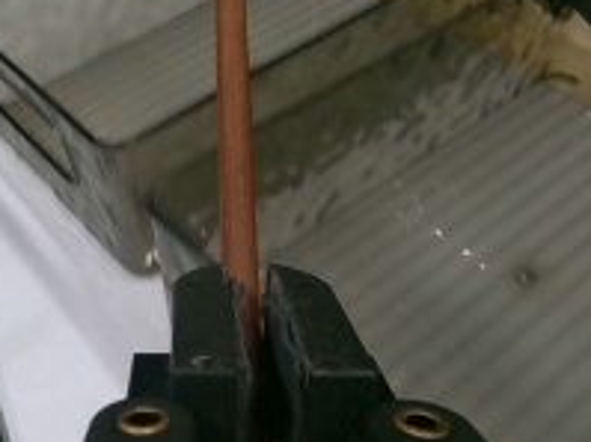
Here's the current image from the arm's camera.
Depth-wise, the spot at pixel (54, 410) or the spot at pixel (559, 167): which comes first? The spot at pixel (54, 410), it seems.
Depth ordering question: the spot at pixel (46, 336) in front of the spot at pixel (473, 96) relative to the camera? Yep.
From where this photo was taken, how far away is the spot at pixel (396, 34) in centimetres? Round it. Depth: 30 cm.
What distance separates the spot at pixel (423, 271) from the camera in centimetres? Round it. Depth: 28 cm.
Tell me if the spot at pixel (69, 126) is beyond 10 cm from the camera. Yep.
Using depth, how far is the spot at pixel (396, 34) from the spot at pixel (54, 410) in centimetres? Round it. They're about 21 cm apart.
